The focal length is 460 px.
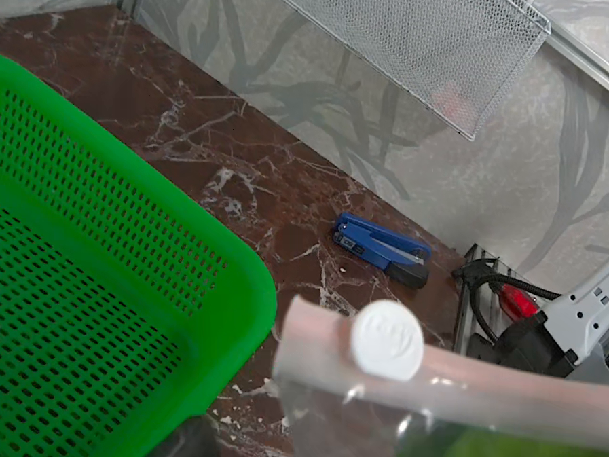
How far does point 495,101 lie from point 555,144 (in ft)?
0.46

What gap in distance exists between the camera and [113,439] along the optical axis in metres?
0.41

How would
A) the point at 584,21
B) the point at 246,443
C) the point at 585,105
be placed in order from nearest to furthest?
the point at 246,443 < the point at 584,21 < the point at 585,105

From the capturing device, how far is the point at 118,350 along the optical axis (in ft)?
1.48

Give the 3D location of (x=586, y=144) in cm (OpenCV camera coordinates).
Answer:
(45.1, -12.4, 64.3)

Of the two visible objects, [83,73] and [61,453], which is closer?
[61,453]

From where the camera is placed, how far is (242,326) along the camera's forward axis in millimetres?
416

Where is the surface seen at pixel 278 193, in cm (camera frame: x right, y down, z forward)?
(-3.1, -4.9, 68.0)

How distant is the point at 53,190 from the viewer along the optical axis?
19.64 inches

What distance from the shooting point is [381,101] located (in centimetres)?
76.4

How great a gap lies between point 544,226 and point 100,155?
0.66 metres

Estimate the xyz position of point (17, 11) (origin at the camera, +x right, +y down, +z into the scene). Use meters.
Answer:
(-0.383, -0.290, 0.744)

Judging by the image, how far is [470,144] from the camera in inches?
28.74

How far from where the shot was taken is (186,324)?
0.48 m

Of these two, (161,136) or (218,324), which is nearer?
(218,324)

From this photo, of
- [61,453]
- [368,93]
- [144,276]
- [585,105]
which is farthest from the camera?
[368,93]

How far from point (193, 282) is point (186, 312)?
0.099 feet

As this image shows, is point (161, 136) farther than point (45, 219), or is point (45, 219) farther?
point (161, 136)

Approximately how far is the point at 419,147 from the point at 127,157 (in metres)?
0.47

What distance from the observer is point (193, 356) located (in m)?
0.47

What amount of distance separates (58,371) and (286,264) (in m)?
0.24

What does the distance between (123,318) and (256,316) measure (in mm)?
131

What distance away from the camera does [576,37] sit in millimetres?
574
